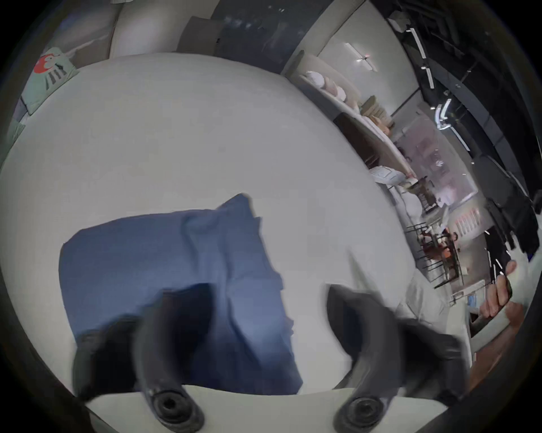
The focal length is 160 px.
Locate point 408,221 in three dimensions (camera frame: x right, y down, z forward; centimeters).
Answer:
(288.4, 11.3, 258.9)

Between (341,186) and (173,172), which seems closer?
(173,172)

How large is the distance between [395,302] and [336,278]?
0.260 meters

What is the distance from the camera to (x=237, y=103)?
363mm

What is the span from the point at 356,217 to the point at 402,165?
274.1cm

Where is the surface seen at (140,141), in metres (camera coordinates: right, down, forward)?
(-0.207, -0.119, 0.180)

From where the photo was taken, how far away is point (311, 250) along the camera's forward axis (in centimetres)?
23.3

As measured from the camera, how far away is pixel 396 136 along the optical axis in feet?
14.934

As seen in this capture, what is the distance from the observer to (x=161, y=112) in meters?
0.227

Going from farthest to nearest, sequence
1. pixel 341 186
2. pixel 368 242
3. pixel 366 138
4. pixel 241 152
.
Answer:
pixel 366 138
pixel 341 186
pixel 368 242
pixel 241 152

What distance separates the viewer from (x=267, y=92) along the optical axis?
0.524 meters

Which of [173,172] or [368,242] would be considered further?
[368,242]

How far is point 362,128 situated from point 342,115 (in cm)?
27.4

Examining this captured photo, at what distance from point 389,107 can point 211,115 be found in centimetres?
556.2

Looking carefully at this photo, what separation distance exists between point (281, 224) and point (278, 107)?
1.501 feet

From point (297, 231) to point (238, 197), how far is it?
3.94 inches

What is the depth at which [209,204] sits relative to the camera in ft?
0.624

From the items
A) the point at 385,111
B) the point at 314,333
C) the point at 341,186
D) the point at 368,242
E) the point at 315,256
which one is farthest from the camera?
the point at 385,111

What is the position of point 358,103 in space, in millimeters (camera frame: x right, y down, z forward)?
(2147, -2789, 2923)

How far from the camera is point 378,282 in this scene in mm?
288

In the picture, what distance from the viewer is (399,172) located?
1.834m

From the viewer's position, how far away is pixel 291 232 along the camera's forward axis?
0.231 meters

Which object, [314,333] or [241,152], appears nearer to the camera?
[314,333]
